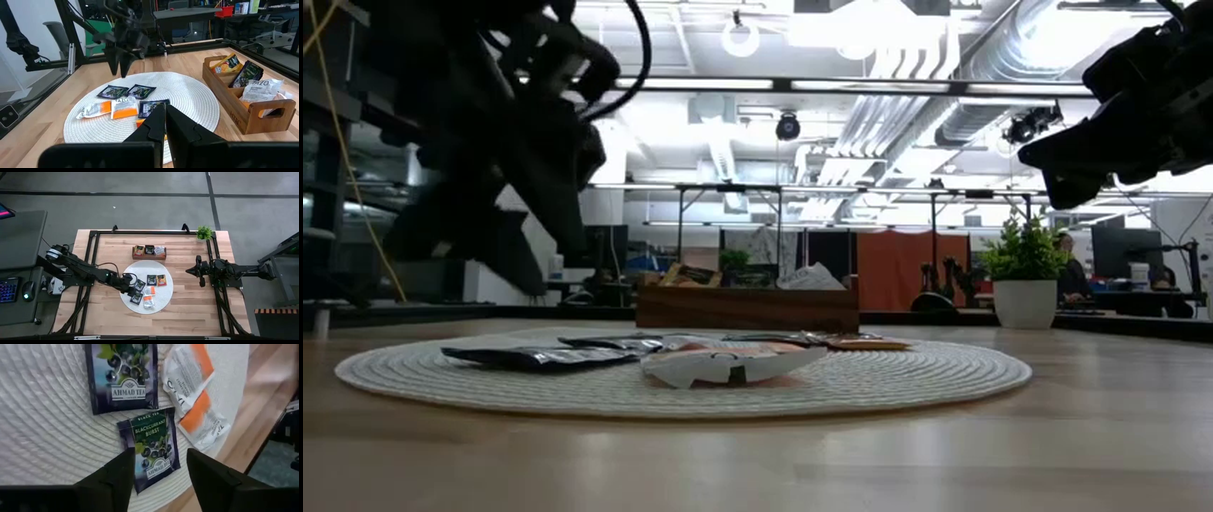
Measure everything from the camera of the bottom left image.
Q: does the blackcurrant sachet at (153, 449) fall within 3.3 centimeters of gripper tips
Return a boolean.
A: false
